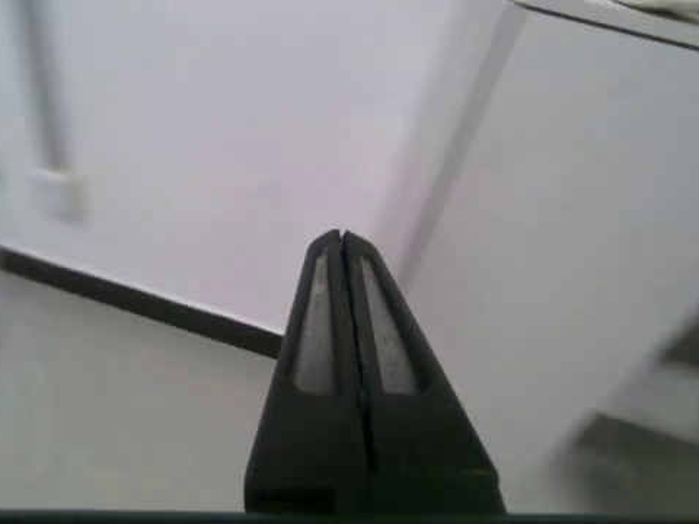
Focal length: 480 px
1. If I'm looking through this camera, how far away is the surface at <207, 287>? A rough figure will do.
82 cm
2. If I'm looking through this camera, how far away is the surface at <159, 159>? A rough figure will do.
69 cm
3. If I'm looking through this camera, how far away is the surface at <179, 268>? A rough figure will do.
80 cm
4. If I'm looking through this camera, how far away is the surface at <64, 51>? A rough figure will do.
62 cm
5. If I'm looking through this camera, how far away is the surface at <661, 239>? A rough figure will do.
40 cm
6. If I'm looking through this camera, how far away is the surface at <482, 182>? A rough figure will do.
38 cm
7. Report the depth value at the surface at <674, 230>. A rough figure will do.
39 cm
